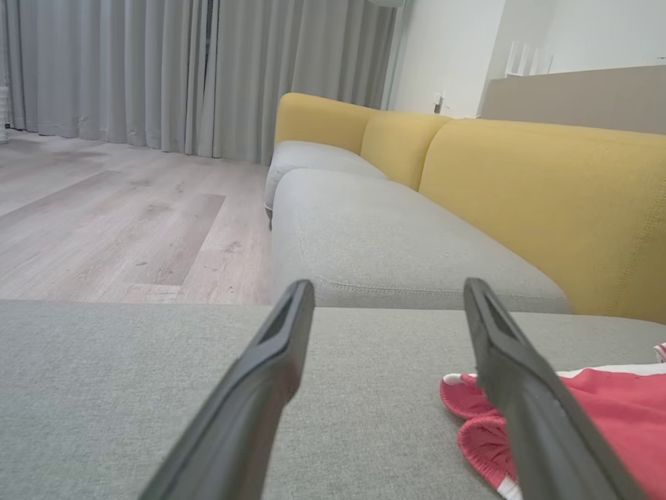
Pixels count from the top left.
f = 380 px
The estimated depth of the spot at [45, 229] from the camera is 147.4 cm.
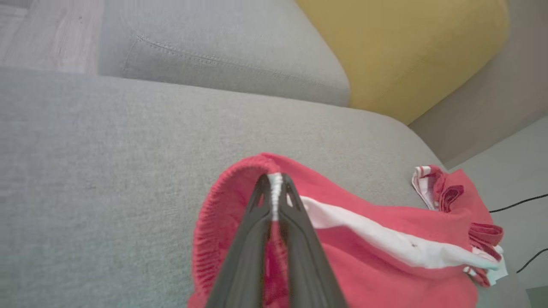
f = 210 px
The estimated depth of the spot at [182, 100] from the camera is 21.7 cm.
